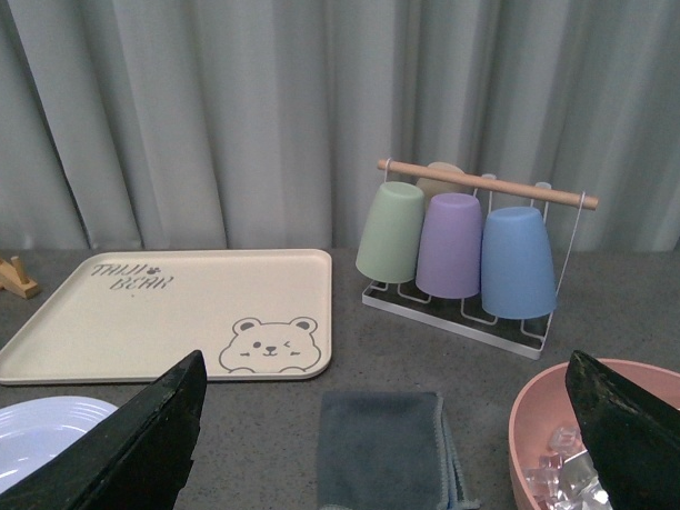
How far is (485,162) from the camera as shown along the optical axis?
27.75 inches

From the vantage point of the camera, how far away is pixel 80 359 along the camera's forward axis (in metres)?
0.511

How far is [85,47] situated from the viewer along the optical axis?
0.584 meters

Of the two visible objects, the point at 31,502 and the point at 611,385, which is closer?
the point at 31,502

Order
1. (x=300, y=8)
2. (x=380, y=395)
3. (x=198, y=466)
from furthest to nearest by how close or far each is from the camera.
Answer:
1. (x=300, y=8)
2. (x=380, y=395)
3. (x=198, y=466)

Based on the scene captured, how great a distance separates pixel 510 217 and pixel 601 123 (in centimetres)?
32.2

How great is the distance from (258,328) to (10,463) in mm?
269

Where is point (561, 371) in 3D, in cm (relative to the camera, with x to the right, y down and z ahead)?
(17.7, 9.3, 34.9)

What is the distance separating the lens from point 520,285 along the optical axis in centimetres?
46.1

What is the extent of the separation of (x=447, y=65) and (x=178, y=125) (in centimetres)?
38.5

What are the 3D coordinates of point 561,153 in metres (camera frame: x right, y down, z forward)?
(0.350, -0.160, 0.697)

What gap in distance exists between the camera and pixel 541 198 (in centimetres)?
47.9

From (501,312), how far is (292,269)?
12.54 inches

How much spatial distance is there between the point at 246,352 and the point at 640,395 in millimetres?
471

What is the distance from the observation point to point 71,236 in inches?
28.48

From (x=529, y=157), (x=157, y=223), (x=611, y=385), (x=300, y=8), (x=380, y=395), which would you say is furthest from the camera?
(x=157, y=223)

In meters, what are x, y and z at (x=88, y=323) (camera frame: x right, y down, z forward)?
(-0.326, 0.089, 0.567)

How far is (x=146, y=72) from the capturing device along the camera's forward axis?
0.579 meters

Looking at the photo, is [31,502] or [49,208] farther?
[49,208]

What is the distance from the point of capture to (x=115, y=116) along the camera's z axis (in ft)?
2.103

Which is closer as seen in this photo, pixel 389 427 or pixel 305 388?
pixel 389 427

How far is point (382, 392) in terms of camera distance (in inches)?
17.37

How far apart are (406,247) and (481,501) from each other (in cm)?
27.2
